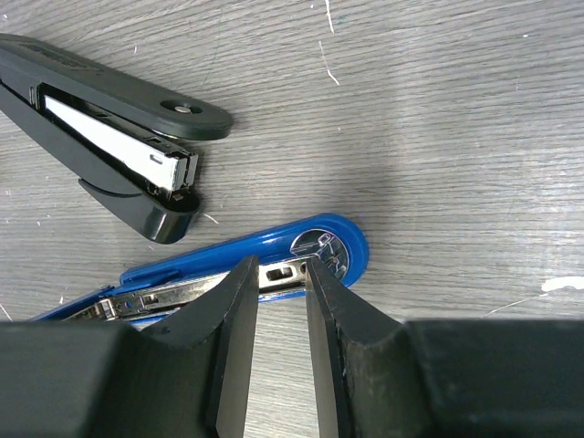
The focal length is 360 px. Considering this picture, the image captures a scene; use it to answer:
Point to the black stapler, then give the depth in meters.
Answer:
(109, 86), 0.162 meters

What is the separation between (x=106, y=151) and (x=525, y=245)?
0.198 m

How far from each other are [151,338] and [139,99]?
0.456ft

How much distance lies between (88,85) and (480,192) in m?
0.175

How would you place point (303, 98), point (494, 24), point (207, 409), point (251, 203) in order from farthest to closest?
point (251, 203) > point (303, 98) > point (494, 24) > point (207, 409)

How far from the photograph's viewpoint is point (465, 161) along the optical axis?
0.475 ft

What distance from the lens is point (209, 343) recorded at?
0.202 ft

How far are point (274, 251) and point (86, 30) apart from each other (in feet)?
0.537

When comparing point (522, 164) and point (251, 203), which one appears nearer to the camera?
point (522, 164)

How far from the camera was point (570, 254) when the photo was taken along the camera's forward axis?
0.138 m

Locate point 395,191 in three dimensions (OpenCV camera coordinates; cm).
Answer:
(4.8, -1.4, 15.7)

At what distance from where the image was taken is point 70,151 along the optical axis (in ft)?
0.615

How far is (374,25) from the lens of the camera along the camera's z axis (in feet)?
0.479

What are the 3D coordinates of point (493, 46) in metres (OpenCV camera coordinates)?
(0.077, -0.066, 0.133)

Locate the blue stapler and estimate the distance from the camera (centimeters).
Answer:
(321, 243), 16.2 centimeters

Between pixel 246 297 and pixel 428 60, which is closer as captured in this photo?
pixel 246 297

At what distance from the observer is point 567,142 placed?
131mm

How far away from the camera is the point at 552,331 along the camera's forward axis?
34 mm

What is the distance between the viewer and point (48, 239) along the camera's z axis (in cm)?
25.0
